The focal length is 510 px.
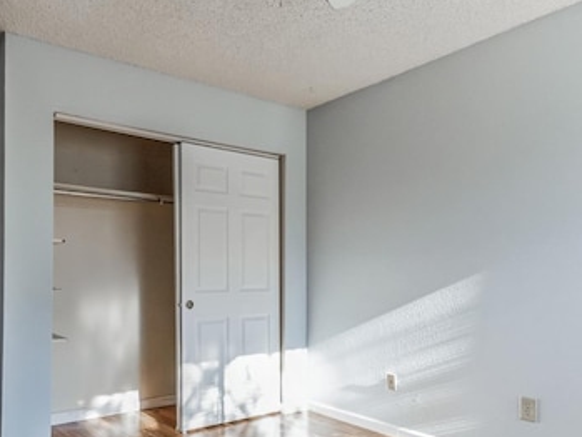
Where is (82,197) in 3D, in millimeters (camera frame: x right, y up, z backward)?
(-1648, 172, -3857)

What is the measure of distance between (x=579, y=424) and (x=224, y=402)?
2.15m

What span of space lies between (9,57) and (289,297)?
263 cm

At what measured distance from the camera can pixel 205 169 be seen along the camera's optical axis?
3.76m

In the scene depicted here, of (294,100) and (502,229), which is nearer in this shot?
(502,229)

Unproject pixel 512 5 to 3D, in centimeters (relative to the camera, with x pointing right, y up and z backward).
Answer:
(109, 107, -299)

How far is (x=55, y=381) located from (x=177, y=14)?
268cm

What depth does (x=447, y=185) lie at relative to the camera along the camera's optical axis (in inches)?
138

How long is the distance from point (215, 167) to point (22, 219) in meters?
1.51

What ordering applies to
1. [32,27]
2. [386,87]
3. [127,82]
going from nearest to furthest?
[32,27] < [127,82] < [386,87]

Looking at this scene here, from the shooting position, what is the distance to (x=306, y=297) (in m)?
4.28

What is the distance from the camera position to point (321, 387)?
4089mm

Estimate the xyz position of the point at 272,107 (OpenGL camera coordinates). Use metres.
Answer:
(-0.17, 0.88, -4.26)

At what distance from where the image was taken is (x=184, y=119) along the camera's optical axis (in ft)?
11.9

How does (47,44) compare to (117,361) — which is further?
(117,361)

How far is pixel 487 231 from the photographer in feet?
10.7

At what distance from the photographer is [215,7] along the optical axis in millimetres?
2748

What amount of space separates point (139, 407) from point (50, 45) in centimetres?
277

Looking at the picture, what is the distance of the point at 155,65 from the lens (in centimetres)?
340

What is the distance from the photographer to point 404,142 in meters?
3.76

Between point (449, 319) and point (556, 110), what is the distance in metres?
1.29

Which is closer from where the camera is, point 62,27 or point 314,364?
point 62,27

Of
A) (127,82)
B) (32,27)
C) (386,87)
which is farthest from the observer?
(386,87)
